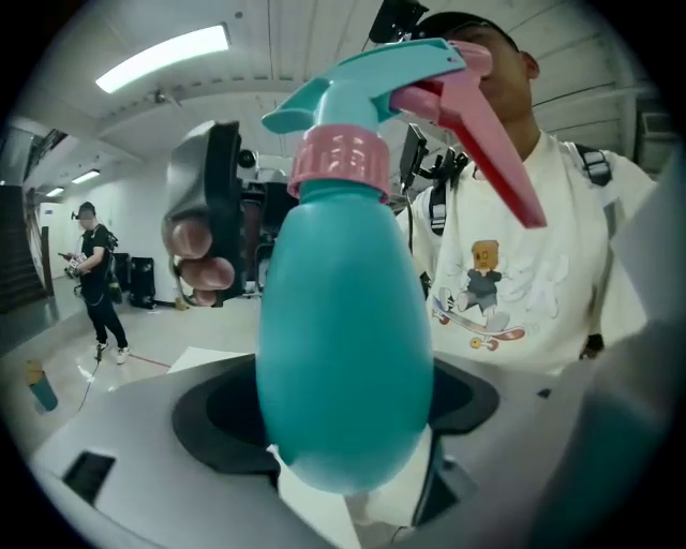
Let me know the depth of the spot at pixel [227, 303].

9.5 ft

